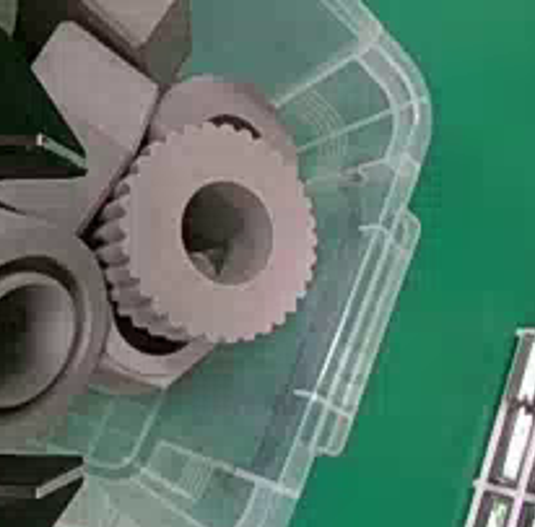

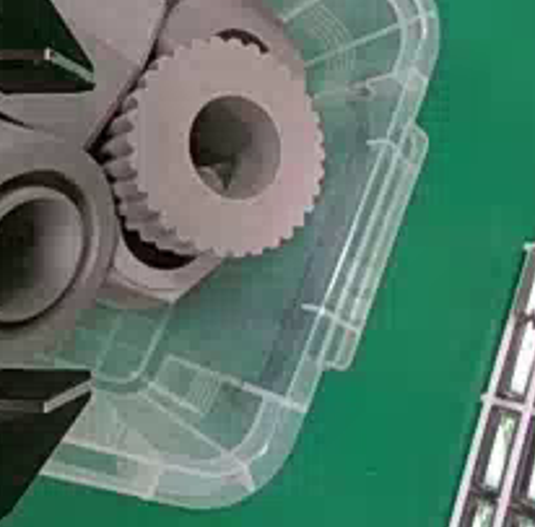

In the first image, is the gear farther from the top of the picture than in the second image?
Yes

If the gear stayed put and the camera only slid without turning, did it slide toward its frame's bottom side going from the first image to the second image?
Yes

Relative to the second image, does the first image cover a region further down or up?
Up

